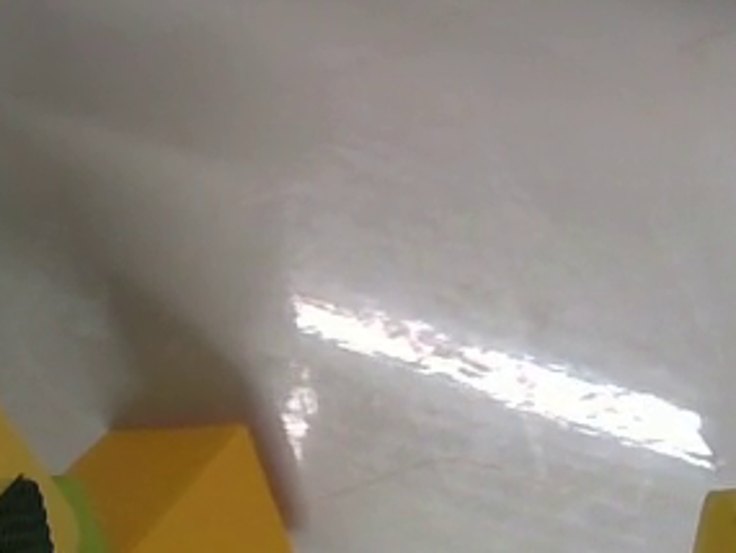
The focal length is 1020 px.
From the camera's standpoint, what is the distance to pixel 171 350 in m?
0.185

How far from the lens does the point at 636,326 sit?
170 mm

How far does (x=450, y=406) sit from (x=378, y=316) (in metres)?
0.021

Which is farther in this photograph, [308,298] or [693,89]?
[308,298]

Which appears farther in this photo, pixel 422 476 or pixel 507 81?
pixel 422 476

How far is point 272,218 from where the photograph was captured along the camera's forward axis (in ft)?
0.565

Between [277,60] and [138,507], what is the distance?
7.5cm

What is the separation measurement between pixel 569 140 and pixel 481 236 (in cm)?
2.1

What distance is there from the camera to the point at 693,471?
0.179m

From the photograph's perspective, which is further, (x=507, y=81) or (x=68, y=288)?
(x=68, y=288)

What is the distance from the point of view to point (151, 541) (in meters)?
0.157

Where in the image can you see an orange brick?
(182, 549)

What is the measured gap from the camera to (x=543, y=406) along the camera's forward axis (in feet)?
0.585

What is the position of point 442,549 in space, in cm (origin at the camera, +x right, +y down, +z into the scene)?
(1.4, 4.9, 19.3)

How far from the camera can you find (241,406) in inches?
7.38

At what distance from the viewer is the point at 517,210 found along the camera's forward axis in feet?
0.543

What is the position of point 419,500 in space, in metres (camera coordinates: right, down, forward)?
(0.009, 0.040, 0.189)

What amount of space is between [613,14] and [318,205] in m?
0.057
